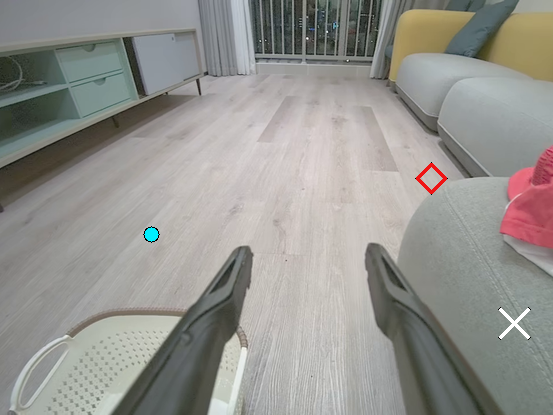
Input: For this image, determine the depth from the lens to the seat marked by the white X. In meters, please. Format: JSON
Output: {"result_m": 0.25}
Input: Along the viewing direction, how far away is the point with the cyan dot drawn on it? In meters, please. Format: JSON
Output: {"result_m": 0.98}
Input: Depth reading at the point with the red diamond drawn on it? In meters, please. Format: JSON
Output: {"result_m": 1.23}
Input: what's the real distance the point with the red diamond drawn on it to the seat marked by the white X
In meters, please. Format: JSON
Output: {"result_m": 1.11}
